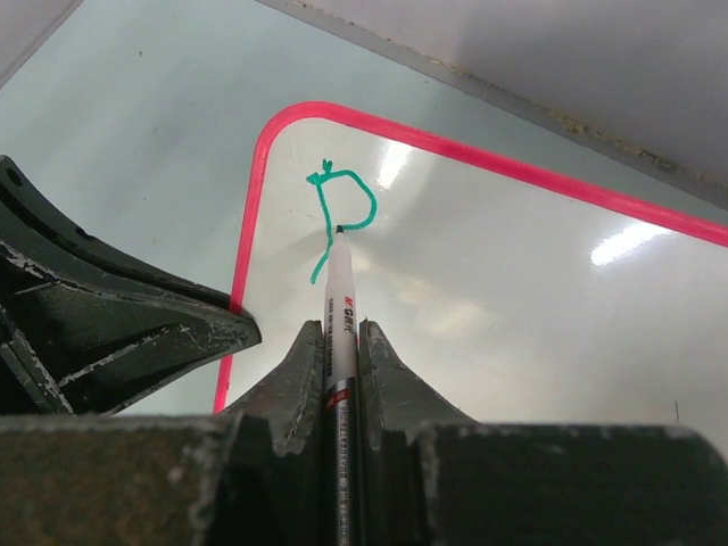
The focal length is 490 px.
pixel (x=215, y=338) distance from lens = 211 mm
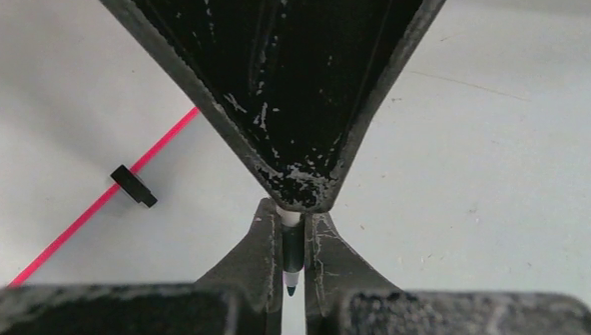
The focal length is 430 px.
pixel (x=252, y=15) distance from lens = 70 mm
